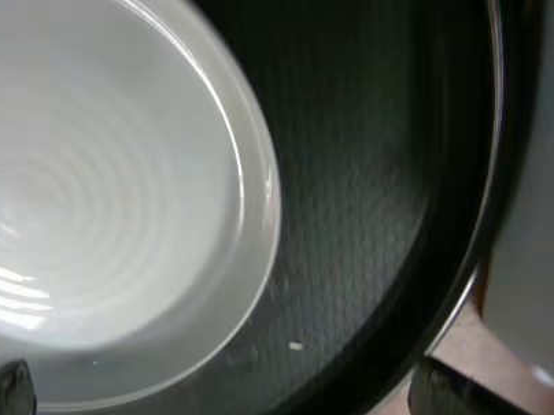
Input: Does the end effector need a leftward or rightward shift to align with the tray at pixel x=376, y=212? Tell me briefly.
Output: Right, judging by the image.
Input: I need to point straight at the plate at pixel x=21, y=184. How much left/right, how much up/down? Round it. Tell me briefly.
Output: About 3 inches left and 0 inches up.
Input: How far in front of the tool tip does the tray at pixel x=376, y=212 sit along the gripper's pointing direction, ignoring sideways offset? Round it. Tell me briefly.
Output: 4 inches from the fingertips.
Input: Tell me the distance between the camera and the plate at pixel x=21, y=184. Round it. Tell me briefly.
Output: About 7 inches.
